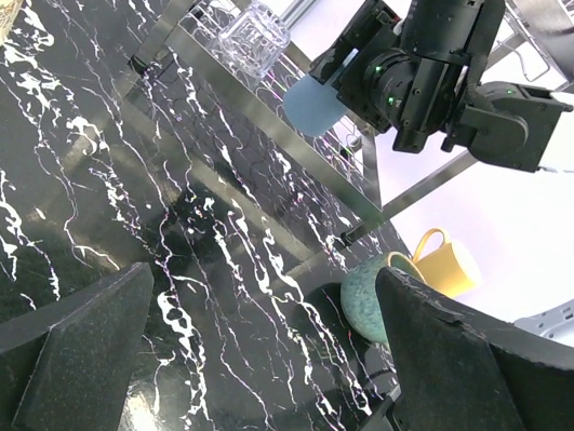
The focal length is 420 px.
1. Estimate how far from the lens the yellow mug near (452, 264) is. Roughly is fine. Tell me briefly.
Roughly 0.65 meters.
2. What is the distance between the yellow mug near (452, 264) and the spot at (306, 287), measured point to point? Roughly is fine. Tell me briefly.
It comes to 0.27 meters.
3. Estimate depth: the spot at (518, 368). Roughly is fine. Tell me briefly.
Around 0.07 meters.
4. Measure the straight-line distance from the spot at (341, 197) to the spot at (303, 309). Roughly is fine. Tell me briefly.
I get 0.18 meters.
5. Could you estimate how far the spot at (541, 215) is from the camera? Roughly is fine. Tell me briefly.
The depth is 0.74 meters.
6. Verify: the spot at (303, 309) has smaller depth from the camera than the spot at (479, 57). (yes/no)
No.
